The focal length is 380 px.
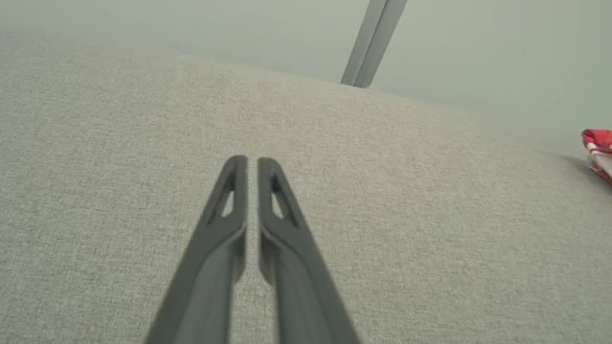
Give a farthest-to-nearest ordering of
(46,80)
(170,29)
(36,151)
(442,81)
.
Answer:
(442,81) → (170,29) → (46,80) → (36,151)

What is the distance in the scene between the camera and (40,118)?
0.260 metres

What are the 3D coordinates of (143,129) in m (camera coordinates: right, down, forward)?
(-0.128, -0.034, 0.284)

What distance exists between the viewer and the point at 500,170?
392 millimetres

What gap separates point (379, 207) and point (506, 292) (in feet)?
0.306

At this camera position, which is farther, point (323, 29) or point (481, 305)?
point (323, 29)

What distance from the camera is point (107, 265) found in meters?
0.194

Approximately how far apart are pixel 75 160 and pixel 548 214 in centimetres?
37.9

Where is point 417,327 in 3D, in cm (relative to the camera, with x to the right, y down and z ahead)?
(6.1, 8.6, 22.8)

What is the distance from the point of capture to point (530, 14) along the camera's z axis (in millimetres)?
770

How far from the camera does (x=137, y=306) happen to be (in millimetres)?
185

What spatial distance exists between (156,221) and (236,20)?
0.557 m

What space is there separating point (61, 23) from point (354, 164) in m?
0.633

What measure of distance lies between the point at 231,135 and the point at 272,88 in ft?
0.391

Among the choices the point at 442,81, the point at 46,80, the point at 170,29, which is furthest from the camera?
the point at 442,81

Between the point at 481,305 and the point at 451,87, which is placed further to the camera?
the point at 451,87

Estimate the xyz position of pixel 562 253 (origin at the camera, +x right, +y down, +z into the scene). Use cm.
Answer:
(18.9, 6.0, 31.7)

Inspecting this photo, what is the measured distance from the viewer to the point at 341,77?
0.790 metres

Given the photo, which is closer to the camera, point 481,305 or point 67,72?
point 481,305

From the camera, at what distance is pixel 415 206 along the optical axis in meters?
0.307

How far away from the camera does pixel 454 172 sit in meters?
0.363

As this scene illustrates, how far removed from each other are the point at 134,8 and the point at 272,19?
255 millimetres

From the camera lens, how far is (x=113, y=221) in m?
0.214
